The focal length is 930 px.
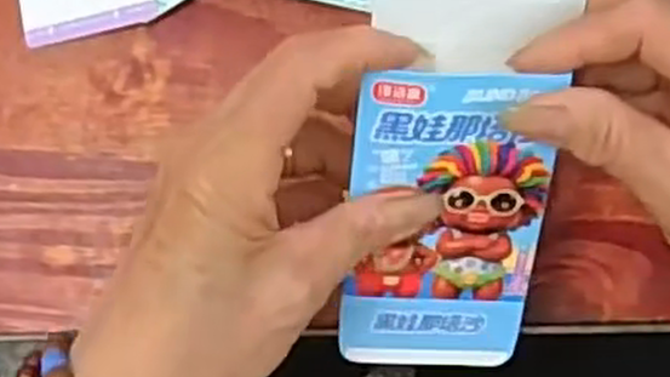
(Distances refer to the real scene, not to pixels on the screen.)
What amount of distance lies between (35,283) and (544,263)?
21.6 centimetres

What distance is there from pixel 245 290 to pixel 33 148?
181 millimetres

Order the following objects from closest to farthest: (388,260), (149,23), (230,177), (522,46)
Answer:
1. (230,177)
2. (522,46)
3. (388,260)
4. (149,23)

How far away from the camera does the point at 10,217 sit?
1.341 ft

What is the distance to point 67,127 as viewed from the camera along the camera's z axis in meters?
0.410

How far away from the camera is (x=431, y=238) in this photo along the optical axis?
12.67 inches

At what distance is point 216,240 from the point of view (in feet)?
0.882

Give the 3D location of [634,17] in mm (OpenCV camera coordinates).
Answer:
(85, -49, 268)

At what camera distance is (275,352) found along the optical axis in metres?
0.285

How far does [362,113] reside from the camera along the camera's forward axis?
0.294 metres

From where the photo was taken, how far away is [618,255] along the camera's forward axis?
0.395m

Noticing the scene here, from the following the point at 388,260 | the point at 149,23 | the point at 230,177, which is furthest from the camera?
the point at 149,23

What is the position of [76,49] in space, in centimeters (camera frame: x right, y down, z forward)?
(-11.6, -6.3, 41.2)

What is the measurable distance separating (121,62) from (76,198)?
0.063 meters

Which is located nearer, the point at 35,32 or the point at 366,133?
the point at 366,133

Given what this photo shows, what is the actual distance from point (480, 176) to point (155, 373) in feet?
0.395

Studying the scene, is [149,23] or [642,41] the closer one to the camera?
[642,41]

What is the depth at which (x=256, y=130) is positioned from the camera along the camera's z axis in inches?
10.43

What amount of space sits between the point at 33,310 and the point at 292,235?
0.168m

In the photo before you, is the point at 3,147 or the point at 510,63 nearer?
the point at 510,63

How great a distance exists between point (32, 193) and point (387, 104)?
0.194 metres

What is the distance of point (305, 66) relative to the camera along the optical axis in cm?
26.4

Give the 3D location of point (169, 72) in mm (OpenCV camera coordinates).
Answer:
(-74, -52, 412)
